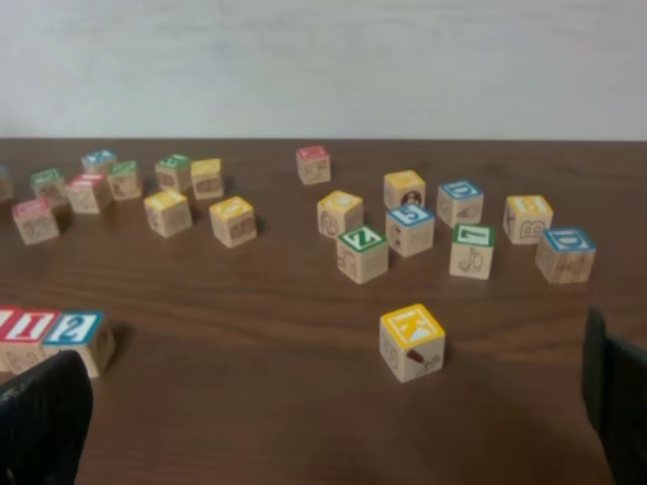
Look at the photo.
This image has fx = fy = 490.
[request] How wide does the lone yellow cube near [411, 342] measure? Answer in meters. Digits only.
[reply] 0.043
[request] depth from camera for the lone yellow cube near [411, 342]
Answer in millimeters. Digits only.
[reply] 289
